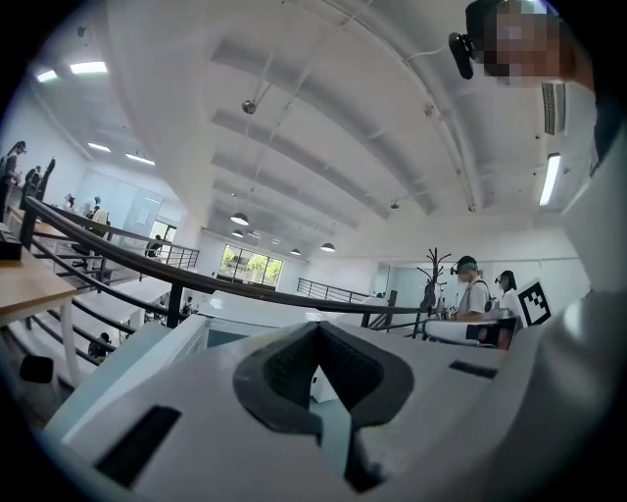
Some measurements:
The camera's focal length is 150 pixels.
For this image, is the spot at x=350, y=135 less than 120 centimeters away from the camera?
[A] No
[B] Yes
[A] No
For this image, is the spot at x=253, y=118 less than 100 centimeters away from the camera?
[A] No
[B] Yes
[A] No
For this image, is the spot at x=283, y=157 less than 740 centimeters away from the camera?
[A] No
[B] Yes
[B] Yes
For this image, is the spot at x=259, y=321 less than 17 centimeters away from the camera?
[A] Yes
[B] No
[B] No
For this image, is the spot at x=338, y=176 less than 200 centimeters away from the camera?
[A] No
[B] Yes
[A] No
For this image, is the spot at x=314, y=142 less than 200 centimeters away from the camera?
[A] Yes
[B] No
[B] No
